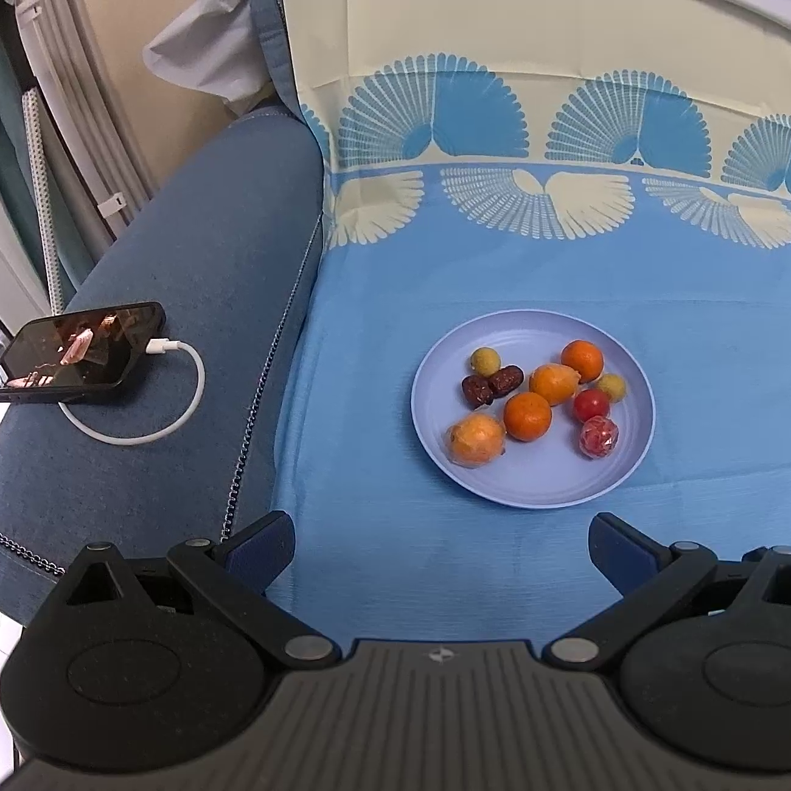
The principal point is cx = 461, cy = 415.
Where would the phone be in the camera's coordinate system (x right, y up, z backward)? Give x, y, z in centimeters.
(-25.1, 3.3, -22.1)
